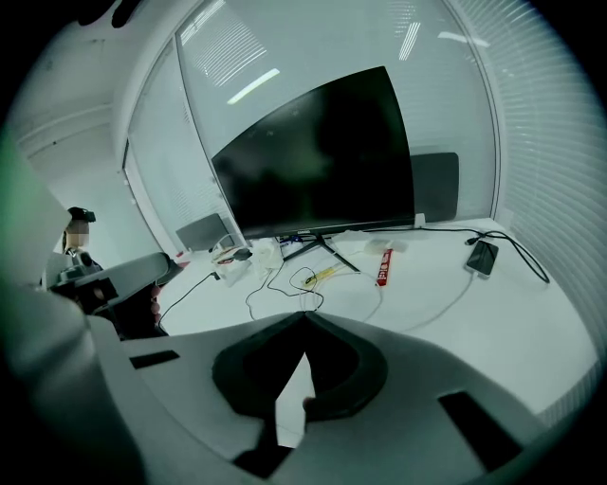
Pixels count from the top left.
[INFO] how much farther pixel (229,184) is than pixel (229,308): 3.0in
[INFO] nearer to lens (pixel (223,129) / pixel (388,290)): Pixel (388,290)
[INFO] pixel (404,282) camera distance: 11.6in
[INFO] pixel (207,239) farther than pixel (386,310) by: 26.8in
